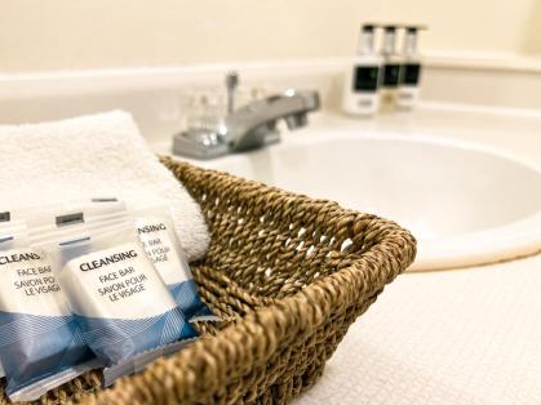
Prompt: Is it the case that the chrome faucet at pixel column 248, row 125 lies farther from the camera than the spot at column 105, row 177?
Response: Yes

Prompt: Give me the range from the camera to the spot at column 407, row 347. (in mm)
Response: 553 millimeters

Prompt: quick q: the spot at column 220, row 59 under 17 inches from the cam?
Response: No

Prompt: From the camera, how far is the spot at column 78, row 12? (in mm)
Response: 729 millimeters

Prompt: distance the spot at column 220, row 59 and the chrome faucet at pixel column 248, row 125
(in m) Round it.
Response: 0.13 meters

